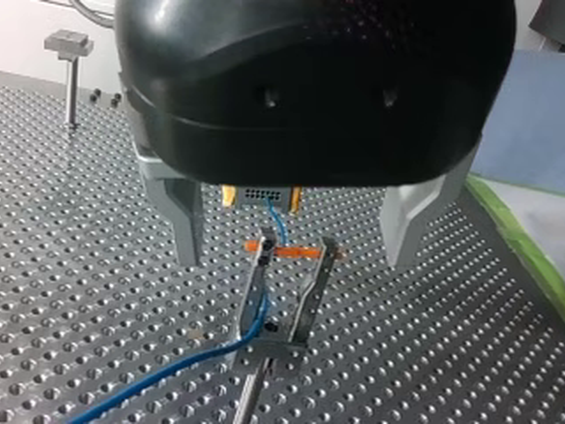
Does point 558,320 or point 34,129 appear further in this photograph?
point 34,129

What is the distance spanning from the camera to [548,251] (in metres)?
0.682

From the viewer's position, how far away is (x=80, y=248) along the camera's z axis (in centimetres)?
44.2

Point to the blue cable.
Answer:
(166, 375)

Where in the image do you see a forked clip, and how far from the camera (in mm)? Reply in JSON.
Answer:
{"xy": [278, 348], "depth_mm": 213}

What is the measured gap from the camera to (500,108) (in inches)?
44.16

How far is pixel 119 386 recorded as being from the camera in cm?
32.7

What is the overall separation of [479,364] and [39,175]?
0.444m

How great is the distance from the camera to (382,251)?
56.8cm

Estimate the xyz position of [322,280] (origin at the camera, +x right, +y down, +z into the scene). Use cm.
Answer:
(1.5, 2.6, 20.8)

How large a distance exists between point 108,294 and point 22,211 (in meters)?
0.139

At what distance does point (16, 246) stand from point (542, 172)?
2.937 ft

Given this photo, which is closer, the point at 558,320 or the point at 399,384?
the point at 399,384

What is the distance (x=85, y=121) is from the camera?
0.685 meters

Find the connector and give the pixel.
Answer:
(260,193)

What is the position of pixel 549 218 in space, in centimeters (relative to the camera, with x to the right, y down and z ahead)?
(38.1, 0.9, 79.0)

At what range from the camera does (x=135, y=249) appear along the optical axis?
460 mm

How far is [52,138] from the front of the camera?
61.5 centimetres

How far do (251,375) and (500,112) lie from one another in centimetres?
103.1

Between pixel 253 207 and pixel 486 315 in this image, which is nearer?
pixel 486 315
